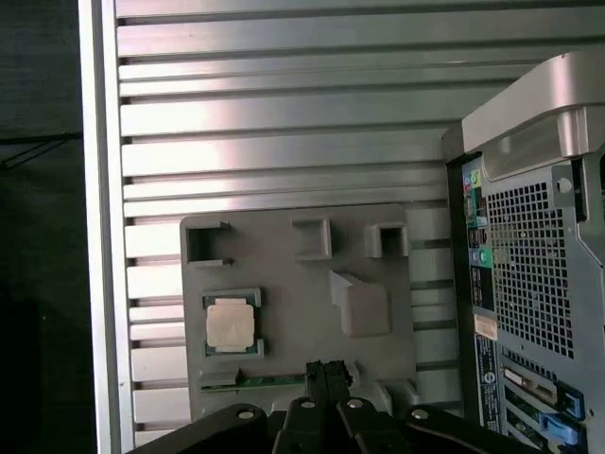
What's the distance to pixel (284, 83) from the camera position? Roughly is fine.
Looks like 37cm.
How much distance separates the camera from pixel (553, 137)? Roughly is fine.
I'd say 22cm.
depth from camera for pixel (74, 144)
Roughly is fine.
That's 120cm.
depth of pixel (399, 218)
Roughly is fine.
Roughly 37cm from the viewpoint.
